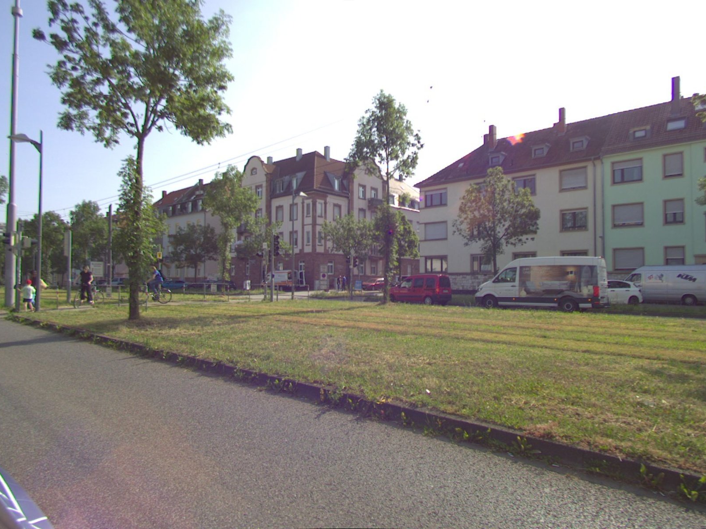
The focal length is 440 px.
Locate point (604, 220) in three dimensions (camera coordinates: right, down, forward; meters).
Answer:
(18.58, -3.19, 32.56)

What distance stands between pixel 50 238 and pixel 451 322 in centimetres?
5511

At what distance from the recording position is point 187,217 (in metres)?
72.5

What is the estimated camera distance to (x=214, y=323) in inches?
495

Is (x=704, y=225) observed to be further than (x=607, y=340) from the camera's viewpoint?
Yes

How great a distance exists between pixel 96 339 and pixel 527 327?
10.2 m

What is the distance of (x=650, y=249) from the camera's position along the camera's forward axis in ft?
101

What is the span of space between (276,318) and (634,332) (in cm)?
989

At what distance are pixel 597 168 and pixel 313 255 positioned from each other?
3097 cm

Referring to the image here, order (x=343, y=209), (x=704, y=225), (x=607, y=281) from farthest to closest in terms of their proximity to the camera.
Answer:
1. (x=343, y=209)
2. (x=704, y=225)
3. (x=607, y=281)

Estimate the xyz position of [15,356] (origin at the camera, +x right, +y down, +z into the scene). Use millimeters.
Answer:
(-6286, 1671, 8169)

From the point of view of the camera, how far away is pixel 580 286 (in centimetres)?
1923

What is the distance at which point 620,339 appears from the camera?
9147mm

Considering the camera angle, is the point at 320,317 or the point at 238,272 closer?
the point at 320,317

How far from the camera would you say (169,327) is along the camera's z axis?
11317 millimetres

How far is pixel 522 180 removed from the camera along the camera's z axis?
3693cm

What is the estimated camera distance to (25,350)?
8857mm

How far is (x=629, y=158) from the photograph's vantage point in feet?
104

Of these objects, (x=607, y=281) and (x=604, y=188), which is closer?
(x=607, y=281)

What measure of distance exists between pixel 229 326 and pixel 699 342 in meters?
10.3

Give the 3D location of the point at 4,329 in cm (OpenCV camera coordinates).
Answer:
(-987, 180, 1243)

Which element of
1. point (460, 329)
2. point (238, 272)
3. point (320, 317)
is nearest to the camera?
point (460, 329)

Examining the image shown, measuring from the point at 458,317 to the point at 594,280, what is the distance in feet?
26.9
